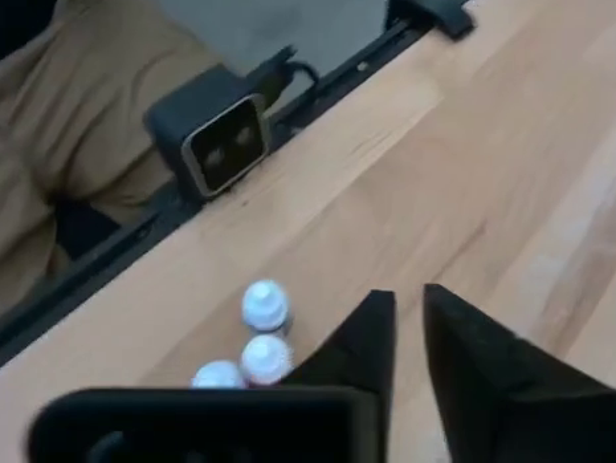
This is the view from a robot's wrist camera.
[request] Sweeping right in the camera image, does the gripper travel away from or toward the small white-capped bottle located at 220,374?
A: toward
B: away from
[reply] B: away from
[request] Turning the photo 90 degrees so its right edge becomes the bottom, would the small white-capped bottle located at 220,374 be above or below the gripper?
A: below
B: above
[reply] B: above
